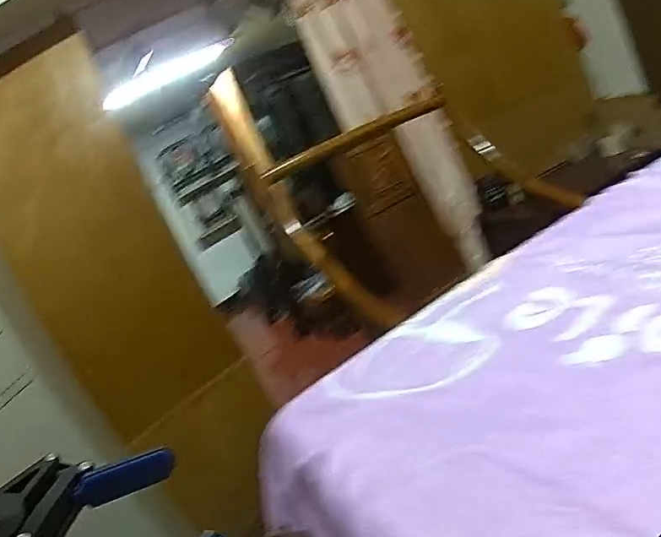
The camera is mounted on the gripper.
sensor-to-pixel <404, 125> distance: 193 centimetres
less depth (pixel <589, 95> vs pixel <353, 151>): pixel <353, 151>
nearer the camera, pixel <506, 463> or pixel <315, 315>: pixel <506, 463>
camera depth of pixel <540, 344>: 36 centimetres
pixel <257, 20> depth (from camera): 287 centimetres
